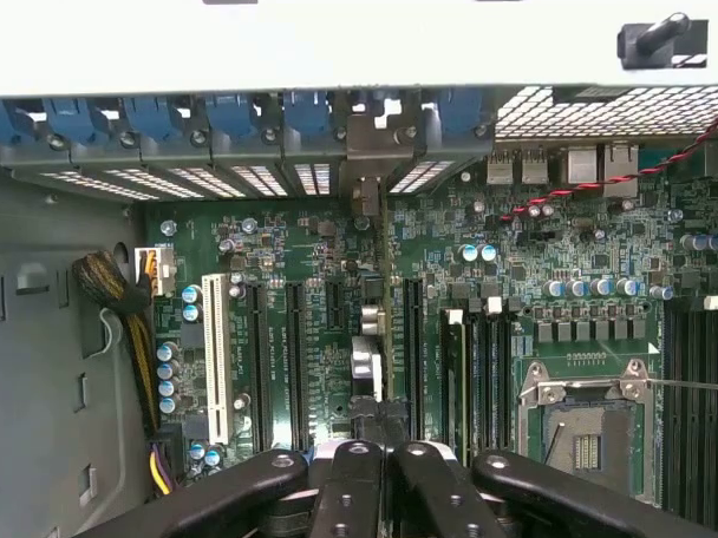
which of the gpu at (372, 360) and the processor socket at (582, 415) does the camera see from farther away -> The processor socket.
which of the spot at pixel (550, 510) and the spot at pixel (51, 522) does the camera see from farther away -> The spot at pixel (51, 522).
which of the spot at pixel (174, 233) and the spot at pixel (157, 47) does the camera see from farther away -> The spot at pixel (174, 233).
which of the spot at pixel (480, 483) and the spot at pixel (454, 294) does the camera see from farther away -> The spot at pixel (454, 294).
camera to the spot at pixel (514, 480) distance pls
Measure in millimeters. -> 95 mm.
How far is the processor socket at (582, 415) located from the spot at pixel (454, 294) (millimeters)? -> 99 mm.
